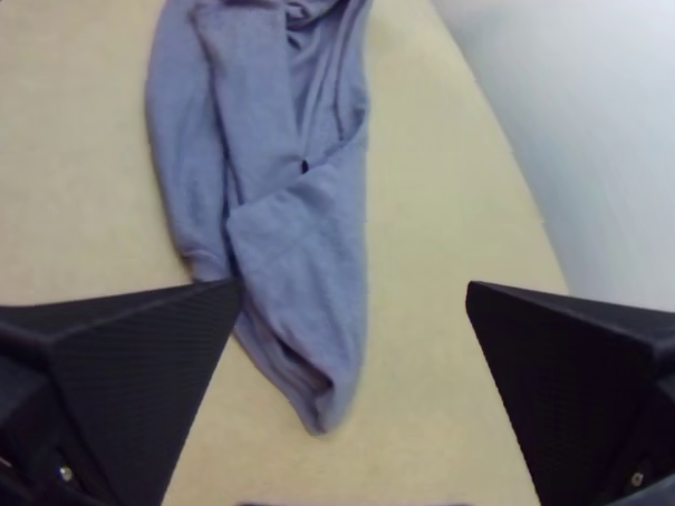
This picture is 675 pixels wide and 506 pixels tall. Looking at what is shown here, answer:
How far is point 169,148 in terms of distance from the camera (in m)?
0.257

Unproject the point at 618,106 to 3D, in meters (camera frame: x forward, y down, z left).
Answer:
(0.505, -0.239, -0.497)

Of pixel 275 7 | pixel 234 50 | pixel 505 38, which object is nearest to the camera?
pixel 234 50

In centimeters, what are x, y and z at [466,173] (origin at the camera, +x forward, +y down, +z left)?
(47.8, -10.2, -17.1)

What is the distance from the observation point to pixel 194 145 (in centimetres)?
27.3

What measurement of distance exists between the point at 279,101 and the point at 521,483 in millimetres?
447

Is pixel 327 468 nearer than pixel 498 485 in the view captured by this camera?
Yes

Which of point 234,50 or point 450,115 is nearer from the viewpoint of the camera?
point 234,50

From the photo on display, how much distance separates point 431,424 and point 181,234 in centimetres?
24.6

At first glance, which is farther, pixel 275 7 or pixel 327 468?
pixel 275 7

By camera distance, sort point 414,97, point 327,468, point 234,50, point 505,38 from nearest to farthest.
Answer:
point 327,468, point 234,50, point 414,97, point 505,38

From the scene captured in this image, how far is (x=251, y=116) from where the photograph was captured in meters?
0.292

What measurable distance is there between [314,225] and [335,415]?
0.135 m

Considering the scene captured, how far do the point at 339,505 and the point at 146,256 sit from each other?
0.709 ft

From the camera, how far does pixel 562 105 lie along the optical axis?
0.605 m

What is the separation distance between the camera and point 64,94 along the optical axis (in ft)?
0.755

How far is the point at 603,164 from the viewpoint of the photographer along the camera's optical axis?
21.48 inches

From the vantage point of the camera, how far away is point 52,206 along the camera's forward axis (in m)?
0.205

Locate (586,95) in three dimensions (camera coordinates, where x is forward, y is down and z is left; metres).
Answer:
(0.559, -0.278, -0.465)

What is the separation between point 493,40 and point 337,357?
32.06 inches

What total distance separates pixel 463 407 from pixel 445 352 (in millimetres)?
56

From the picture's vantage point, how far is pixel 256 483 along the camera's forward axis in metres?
0.212

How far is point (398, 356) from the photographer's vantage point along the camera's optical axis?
1.011 ft
